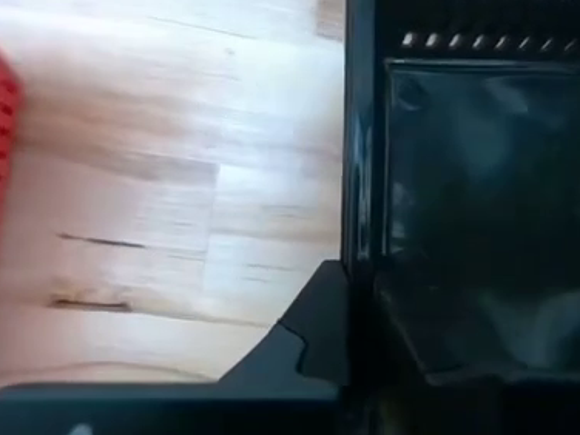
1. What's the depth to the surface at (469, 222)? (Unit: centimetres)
15.9 cm
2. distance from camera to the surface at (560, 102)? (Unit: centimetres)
16.0 cm
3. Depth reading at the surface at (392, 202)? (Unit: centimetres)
15.9 cm
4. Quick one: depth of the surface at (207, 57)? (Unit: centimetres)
16.7 cm
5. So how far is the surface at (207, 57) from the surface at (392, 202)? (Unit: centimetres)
7.8 cm
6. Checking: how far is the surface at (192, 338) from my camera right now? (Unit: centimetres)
16.6 cm
